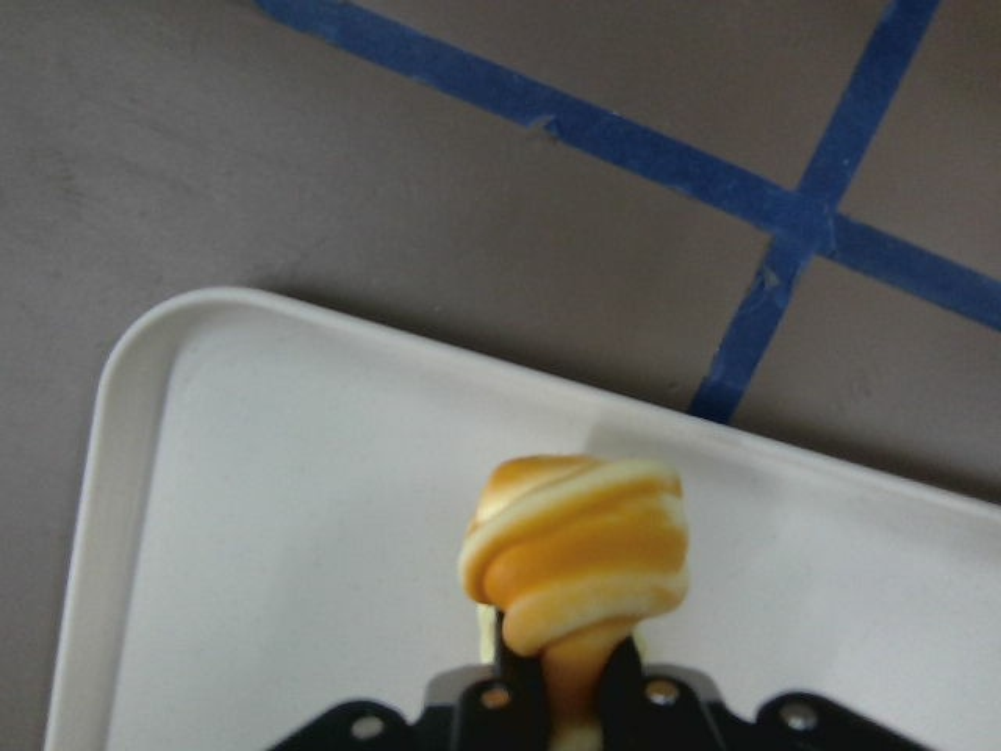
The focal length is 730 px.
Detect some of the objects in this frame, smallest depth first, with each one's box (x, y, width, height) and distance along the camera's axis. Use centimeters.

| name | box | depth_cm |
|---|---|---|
| blue tape | [688, 0, 250, 422] | 15.2 |
| blue tape | [823, 216, 178, 116] | 16.0 |
| blue tape | [258, 0, 560, 233] | 16.0 |
| white plastic tray | [45, 289, 956, 462] | 18.3 |

